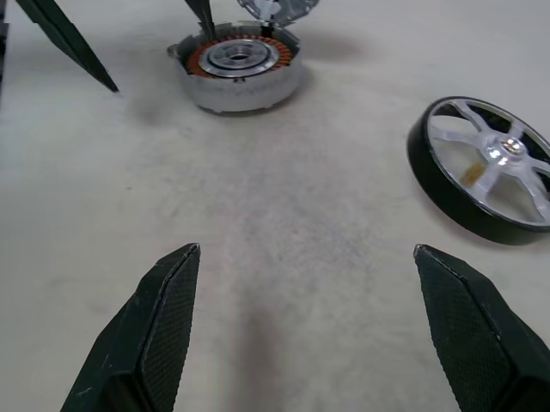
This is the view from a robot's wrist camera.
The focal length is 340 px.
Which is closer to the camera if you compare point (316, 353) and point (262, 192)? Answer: point (316, 353)
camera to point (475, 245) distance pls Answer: 14.1 cm
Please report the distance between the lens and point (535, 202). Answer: 13.8 cm
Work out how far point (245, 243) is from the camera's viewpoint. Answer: 14.6 cm
